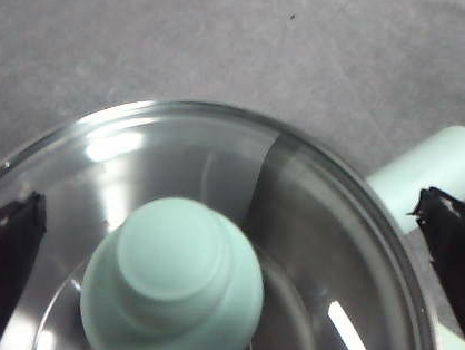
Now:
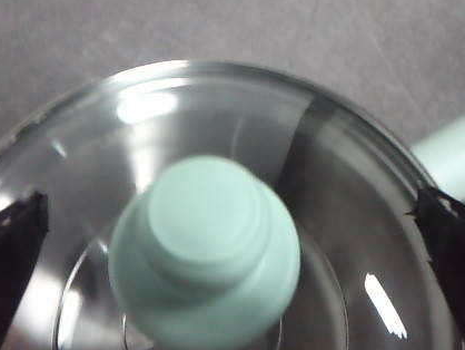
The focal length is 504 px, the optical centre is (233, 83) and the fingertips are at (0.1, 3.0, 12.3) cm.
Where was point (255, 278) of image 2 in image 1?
[219, 312]
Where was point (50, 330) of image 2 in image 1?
out of view
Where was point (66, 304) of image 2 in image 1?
[40, 343]
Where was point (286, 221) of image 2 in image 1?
[249, 256]
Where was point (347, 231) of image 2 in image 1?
[311, 261]
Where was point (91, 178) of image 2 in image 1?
[64, 216]
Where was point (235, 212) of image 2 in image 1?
[199, 250]
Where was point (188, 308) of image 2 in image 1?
[157, 343]
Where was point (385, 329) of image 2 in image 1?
out of view
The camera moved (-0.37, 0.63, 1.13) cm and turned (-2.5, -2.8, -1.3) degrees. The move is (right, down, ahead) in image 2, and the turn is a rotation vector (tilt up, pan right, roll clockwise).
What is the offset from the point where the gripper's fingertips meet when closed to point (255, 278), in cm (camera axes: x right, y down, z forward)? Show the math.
Same point in image 1: (219, 312)
Lens distortion: small
Without the rotation = (219, 312) rotated by (2.5, 2.8, 1.3) degrees = (239, 286)
Disparity in x = 239 - 255 = -16 px
Pixels from centre = 239 - 233 = 6 px
Depth = (focal length * move right - pixels from centre * move ahead) / disparity = (504 * (-0.37) - 6 * 1.13) / (-16) = (-186.48 - 6.78) / (-16) = -193.26 / (-16) = 12.1 cm
Right of the camera = (x - centre x) * depth / focal length = (255 - 233) * 12.1 / 504 = 0.5 cm
Down from the camera = (y - centre y) * depth / focal length = (278 - 83) * 12.1 / 504 = 4.7 cm
Offset = (right, down, depth) - fingertips = (0.5, 4.7, 12.1) - (0.1, 3.0, 12.3) = (0.4, 1.7, -0.2) cm
Between the fingers? maybe
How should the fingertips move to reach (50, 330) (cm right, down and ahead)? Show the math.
Same point in image 1: out of view, so can't triangulate
Depth: about 15.4 cm
Right of the camera = (x - centre x) * depth / focal length = (50 - 233) * 15.4 / 504 = -5.6 cm
Down from the camera = (y - centre y) * depth / focal length = (330 - 83) * 15.4 / 504 = 7.5 cm
Offset = (right, down, depth) - fingertips = (-5.6, 7.5, 15.4) - (0.1, 3.0, 12.3) = (-5.7, 4.5, 3.1) cm
Between the fingers? no
